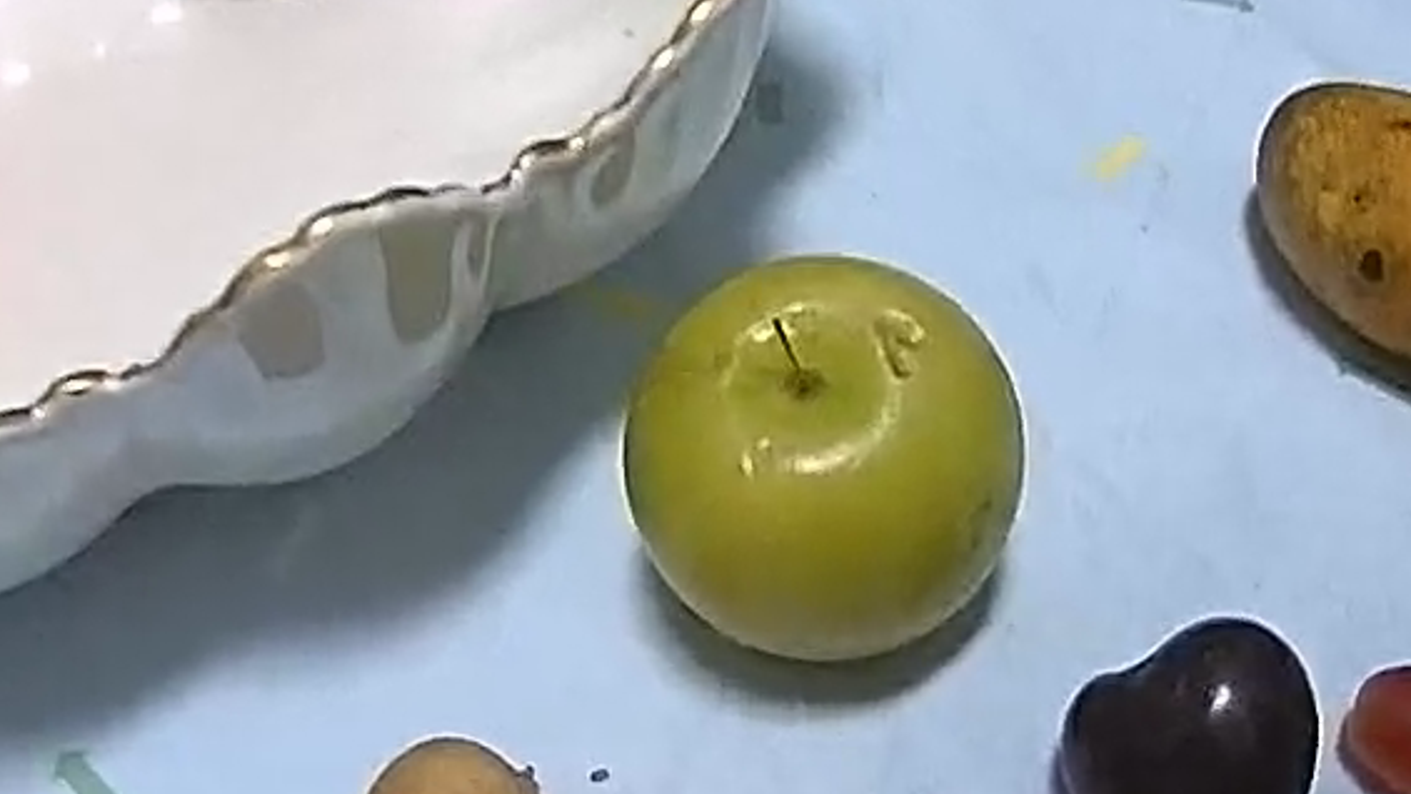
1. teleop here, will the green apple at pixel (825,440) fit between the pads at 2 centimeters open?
nope
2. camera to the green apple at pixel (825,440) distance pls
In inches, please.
Roughly 6.6 inches.
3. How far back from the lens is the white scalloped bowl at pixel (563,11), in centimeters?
The white scalloped bowl at pixel (563,11) sits about 28.6 centimeters away.
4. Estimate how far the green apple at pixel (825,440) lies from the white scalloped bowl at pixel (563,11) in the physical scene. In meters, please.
Somewhere around 0.152 meters.
